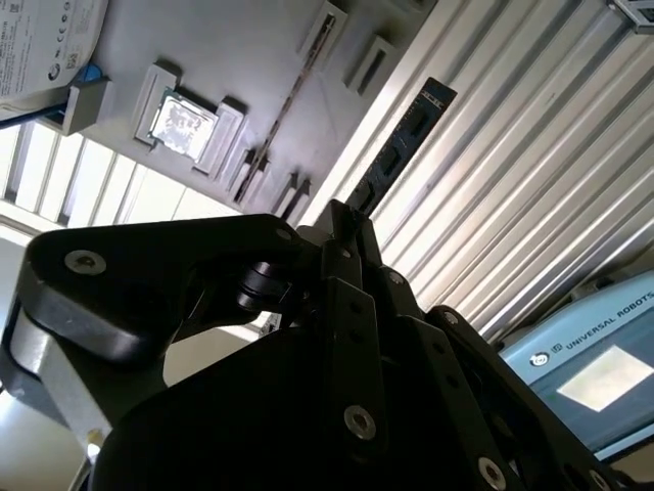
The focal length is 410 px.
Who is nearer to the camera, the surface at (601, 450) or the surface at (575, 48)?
The surface at (575, 48), I think.
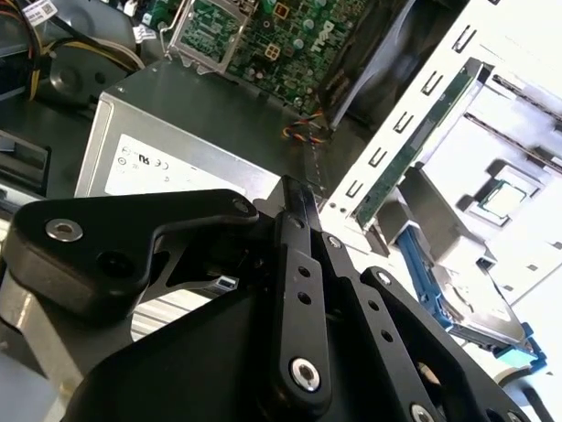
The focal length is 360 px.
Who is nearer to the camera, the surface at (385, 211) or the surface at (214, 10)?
The surface at (214, 10), I think.
